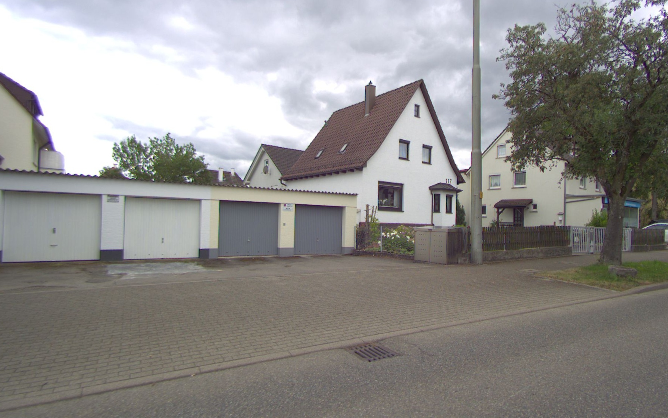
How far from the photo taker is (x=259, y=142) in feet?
133

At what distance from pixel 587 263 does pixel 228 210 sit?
12518 mm

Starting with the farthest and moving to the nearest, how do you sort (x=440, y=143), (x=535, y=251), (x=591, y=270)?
(x=440, y=143) → (x=535, y=251) → (x=591, y=270)

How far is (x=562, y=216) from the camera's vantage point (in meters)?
28.2

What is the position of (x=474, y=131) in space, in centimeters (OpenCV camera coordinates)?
(466, -246, 1206)

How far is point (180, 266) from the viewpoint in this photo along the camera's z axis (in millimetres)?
11408

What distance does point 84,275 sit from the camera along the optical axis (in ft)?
29.9

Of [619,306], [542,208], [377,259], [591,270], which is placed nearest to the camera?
[619,306]

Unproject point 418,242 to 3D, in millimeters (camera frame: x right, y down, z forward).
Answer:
(2914, 1104, 12496)

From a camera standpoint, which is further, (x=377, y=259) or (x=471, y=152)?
(x=377, y=259)

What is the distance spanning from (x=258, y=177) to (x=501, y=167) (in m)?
25.4

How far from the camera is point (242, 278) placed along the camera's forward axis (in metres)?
8.16

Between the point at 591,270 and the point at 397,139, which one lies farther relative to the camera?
the point at 397,139

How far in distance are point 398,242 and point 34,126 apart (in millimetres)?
22009

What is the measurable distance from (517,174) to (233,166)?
4761 cm

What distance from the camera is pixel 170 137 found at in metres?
47.2

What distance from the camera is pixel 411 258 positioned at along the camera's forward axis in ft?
42.2

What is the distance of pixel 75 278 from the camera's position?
8.49 meters

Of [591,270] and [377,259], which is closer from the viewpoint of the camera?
[591,270]

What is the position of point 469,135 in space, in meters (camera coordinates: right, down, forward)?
(4.50, -2.34, 12.07)

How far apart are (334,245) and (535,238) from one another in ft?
27.2

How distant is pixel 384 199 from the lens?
26596 millimetres

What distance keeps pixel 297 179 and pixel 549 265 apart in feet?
58.3
